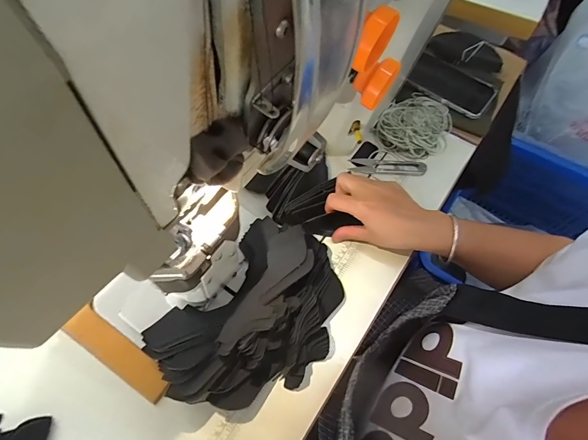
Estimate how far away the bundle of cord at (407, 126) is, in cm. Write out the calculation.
Endpoints: (373, 128), (451, 128)
Physical size ≈ 12.4 cm
Apparent size = 451 − 373 = 78 px
Focal length ≈ 350 px
Distance = focal length × physical size / apparent size = 350 × 12.4 / 78 = 55.6 cm
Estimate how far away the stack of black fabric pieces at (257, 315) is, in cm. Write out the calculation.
Endpoints: (168, 397), (323, 244)
Physical size ≈ 25.0 cm
Apparent size = √((323 − 168)² + (397 − 244)²) = 218 px
Distance = focal length × physical size / apparent size = 350 × 25.0 / 218 = 40.1 cm
